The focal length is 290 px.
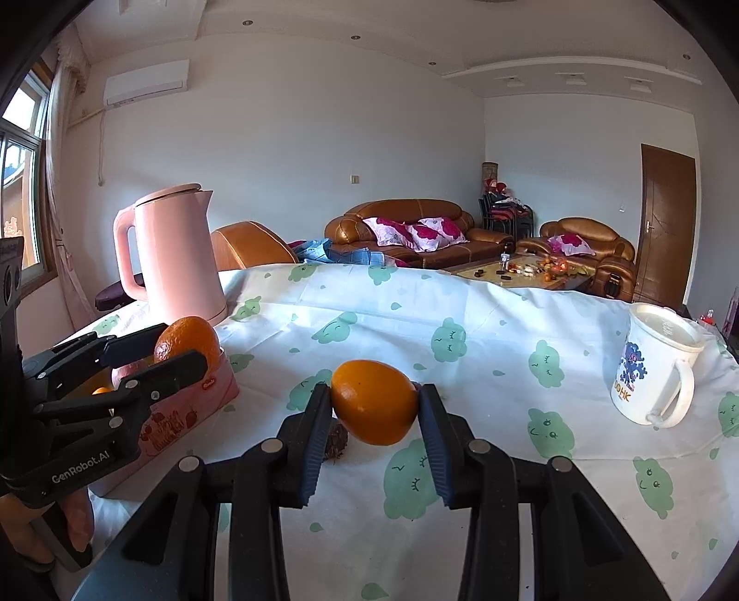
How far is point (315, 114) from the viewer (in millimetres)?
2260

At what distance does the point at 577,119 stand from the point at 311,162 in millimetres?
3684

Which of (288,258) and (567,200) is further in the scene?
(567,200)

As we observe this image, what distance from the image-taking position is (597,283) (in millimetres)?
2197

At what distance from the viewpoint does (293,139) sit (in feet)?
7.401

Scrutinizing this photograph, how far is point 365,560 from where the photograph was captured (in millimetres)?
117

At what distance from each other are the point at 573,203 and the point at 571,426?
419.2cm

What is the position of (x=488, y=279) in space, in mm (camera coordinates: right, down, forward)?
(697, -237, 1597)

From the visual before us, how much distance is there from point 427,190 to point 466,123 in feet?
4.969

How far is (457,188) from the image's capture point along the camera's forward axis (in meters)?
3.701

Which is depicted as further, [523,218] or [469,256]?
[523,218]

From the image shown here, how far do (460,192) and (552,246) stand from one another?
163.0cm

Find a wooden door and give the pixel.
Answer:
[668,222]

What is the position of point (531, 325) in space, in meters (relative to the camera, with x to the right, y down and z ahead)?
(0.192, 0.008, 0.305)

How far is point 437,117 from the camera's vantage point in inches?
122.52

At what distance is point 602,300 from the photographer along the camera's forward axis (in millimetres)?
292

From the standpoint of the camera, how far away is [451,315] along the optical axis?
349 mm

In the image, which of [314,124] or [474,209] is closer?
[314,124]
